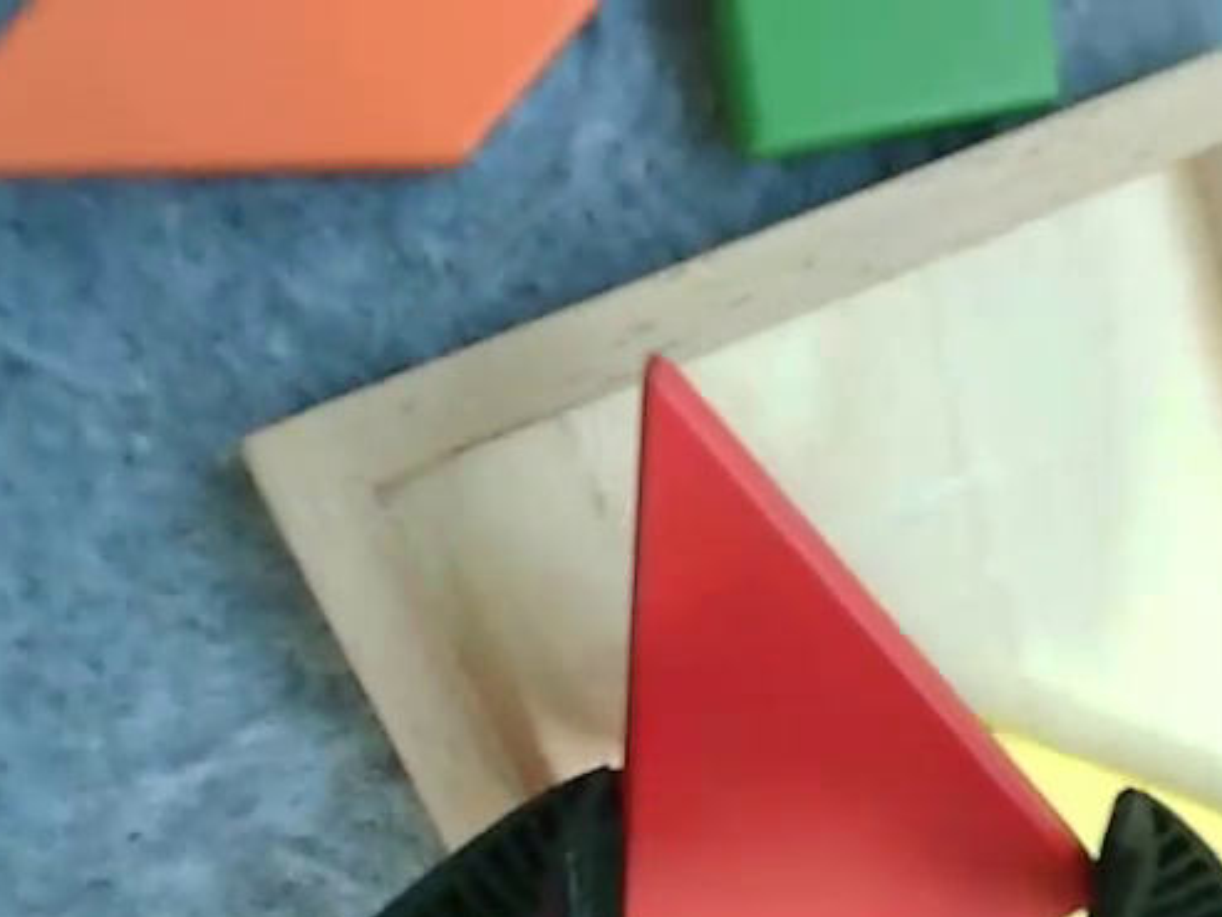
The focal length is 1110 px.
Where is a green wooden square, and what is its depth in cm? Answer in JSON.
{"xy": [826, 73], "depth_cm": 11.3}
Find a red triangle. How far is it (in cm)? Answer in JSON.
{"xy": [841, 848], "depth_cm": 10.7}
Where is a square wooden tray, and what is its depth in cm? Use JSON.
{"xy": [1039, 370], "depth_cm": 13.3}
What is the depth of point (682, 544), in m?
0.09
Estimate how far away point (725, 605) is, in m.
0.10
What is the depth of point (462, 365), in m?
0.11
